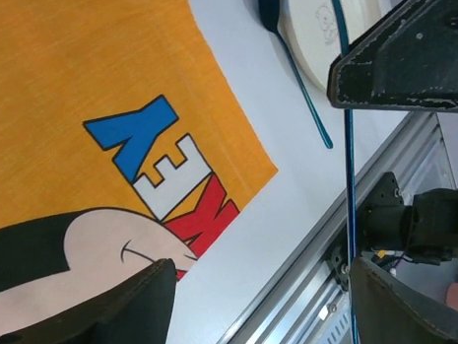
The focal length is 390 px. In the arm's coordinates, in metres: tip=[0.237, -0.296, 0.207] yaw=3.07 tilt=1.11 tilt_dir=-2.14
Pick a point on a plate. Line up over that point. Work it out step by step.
Plate: pixel (307, 22)
Spot straight below the gripper: (90, 252)
Gap right in the picture ≈ 0.243 m
Gap up in the picture ≈ 0.265 m
Picture right, in the arm's axes = (cos(yaw), sin(yaw)) = (cos(3.07), sin(3.07)) = (-0.997, 0.072)
Picture up, in the arm's axes = (-sin(yaw), cos(yaw)) = (-0.072, -0.997)
Move = gap right × picture right + gap up × picture up = 0.243 × (-0.997, 0.072) + 0.265 × (-0.072, -0.997) = (-0.261, -0.247) m
Target = tip + move = (0.237, -0.296) + (-0.261, -0.247) = (-0.024, -0.543) m
Distance to move = √((-0.261)² + (-0.247)²) = 0.359 m
Lined up before the move (within 0.02 m)? 0.359 ≥ 0.02, so no
